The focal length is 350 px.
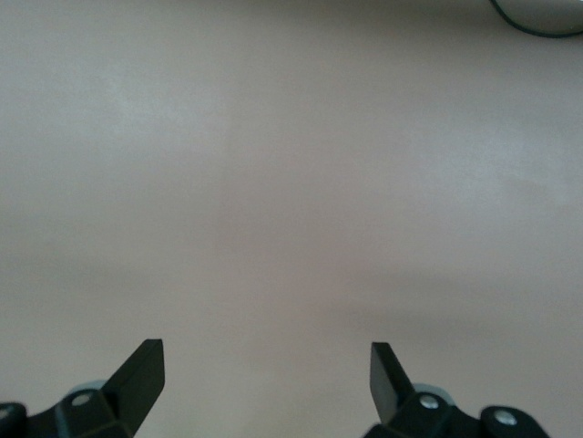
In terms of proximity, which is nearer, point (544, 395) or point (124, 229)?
point (124, 229)

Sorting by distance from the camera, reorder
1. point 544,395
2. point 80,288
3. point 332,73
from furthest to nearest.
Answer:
point 544,395 → point 80,288 → point 332,73

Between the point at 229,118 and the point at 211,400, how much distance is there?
0.489 meters

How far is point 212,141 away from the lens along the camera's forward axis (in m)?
0.567

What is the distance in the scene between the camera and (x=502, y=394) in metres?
0.632

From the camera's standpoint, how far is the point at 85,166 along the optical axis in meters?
0.569

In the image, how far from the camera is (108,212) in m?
0.579

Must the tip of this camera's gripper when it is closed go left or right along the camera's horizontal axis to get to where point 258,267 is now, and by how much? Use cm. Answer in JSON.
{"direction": "left", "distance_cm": 4.9}

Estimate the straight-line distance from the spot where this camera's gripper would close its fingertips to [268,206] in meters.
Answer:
0.427

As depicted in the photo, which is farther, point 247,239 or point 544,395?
point 544,395

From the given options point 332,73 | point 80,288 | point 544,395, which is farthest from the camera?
point 544,395

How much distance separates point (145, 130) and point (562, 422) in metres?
0.894

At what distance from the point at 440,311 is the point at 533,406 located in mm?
256

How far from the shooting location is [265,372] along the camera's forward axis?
620 millimetres

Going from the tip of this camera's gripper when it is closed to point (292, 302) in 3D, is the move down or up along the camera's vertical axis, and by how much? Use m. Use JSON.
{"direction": "down", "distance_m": 0.081}

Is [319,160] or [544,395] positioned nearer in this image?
[319,160]

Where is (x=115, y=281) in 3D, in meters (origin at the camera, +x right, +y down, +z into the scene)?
(-0.303, 0.104, 0.595)

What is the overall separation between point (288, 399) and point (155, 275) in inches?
12.62

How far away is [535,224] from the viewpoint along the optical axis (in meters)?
0.594

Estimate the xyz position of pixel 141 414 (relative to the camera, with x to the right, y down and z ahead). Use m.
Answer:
(-0.055, 0.070, 0.126)

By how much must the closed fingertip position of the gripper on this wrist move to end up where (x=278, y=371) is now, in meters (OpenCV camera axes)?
(-0.017, 0.207, 0.456)

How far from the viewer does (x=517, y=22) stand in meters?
0.551

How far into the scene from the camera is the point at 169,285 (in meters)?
0.597

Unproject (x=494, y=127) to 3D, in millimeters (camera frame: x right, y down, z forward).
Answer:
(328, -152, 572)

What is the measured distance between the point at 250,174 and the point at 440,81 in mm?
340

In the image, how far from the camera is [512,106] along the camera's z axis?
56.8 cm

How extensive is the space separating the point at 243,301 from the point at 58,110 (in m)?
0.429
